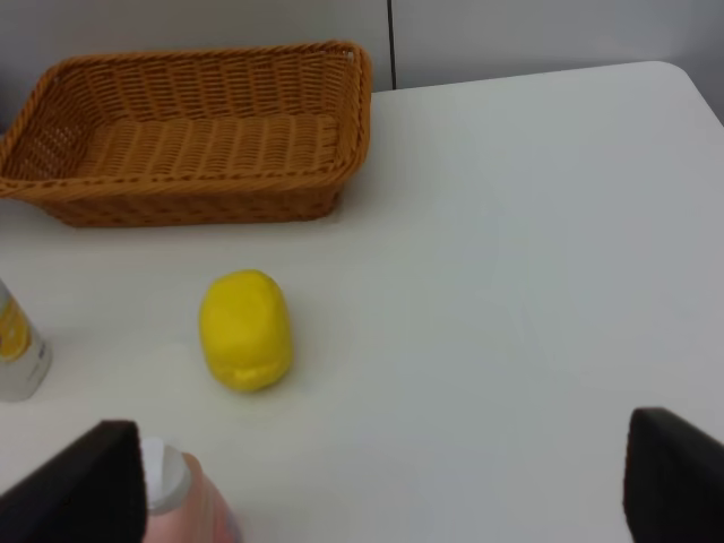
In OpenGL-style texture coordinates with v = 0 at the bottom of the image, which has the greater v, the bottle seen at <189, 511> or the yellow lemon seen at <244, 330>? the yellow lemon
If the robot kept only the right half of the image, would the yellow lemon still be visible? no
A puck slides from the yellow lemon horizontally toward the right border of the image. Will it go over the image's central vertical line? yes
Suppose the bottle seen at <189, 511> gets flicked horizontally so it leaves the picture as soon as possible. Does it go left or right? left
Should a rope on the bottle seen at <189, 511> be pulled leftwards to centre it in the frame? no
